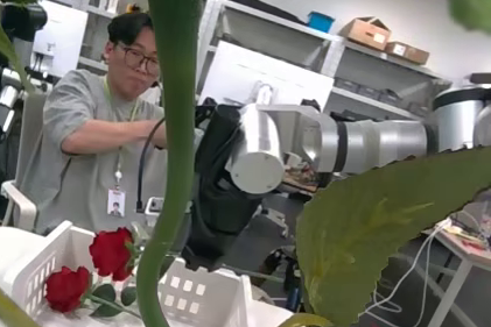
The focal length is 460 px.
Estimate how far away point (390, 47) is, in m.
5.29
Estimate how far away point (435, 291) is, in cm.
355.4
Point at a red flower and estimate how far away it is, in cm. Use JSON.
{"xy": [109, 254], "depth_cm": 70.8}
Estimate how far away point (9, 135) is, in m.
2.07
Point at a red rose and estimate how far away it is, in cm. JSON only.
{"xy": [65, 290], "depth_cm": 74.9}
